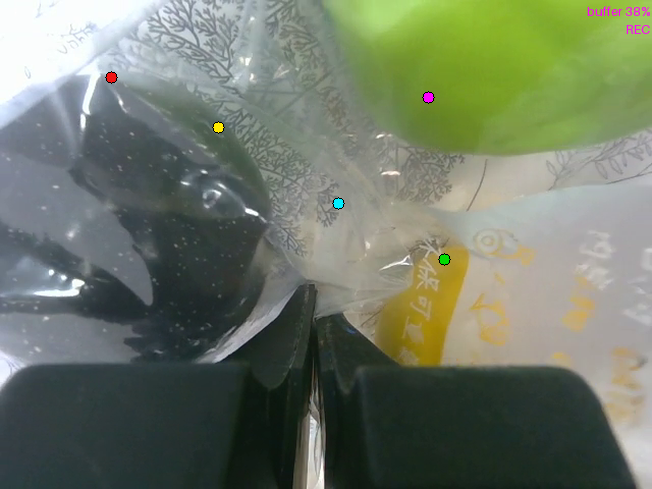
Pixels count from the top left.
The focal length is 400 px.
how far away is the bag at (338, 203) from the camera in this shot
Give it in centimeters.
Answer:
13.1 cm
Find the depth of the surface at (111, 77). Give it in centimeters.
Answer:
10.2 cm
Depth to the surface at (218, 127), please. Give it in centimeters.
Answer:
11.4 cm
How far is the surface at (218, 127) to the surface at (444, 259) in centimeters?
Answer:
8.5 cm
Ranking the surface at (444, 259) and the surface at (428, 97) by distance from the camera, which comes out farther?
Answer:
the surface at (444, 259)
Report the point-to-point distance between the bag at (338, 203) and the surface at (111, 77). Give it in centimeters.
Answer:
7.3 cm
